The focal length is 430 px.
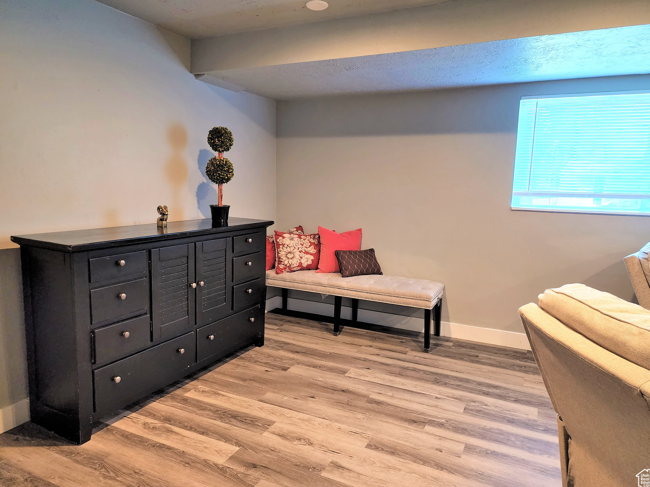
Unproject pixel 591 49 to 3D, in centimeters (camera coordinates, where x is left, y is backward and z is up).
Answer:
(-152, -247, 111)

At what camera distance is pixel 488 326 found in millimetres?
3731

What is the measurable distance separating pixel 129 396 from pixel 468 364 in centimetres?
231

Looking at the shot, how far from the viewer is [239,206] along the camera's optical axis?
3.93 metres

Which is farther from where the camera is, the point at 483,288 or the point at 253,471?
the point at 483,288

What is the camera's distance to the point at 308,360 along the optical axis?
3234 mm

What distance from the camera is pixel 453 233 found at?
3781 mm

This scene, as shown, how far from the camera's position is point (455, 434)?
90.6 inches

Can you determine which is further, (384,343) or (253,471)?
(384,343)

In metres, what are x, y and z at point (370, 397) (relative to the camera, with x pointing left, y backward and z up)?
(-0.28, -2.69, -0.96)

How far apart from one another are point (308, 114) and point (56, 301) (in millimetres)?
2889

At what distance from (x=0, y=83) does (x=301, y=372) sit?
239 cm

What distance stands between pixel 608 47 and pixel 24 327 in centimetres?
355

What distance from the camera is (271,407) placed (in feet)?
8.32

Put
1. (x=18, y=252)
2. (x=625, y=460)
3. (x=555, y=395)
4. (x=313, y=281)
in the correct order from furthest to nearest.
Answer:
(x=313, y=281) > (x=18, y=252) > (x=555, y=395) > (x=625, y=460)

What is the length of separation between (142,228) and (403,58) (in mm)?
1952

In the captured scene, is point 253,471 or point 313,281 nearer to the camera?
point 253,471

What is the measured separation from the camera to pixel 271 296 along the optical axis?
4.50 metres

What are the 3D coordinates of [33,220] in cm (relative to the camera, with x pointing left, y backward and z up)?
(157, -233, 12)

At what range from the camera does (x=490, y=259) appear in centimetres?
367

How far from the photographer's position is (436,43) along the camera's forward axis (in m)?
2.50

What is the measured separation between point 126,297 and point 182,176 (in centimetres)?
128

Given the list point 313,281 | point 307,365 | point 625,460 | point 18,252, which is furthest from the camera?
point 313,281
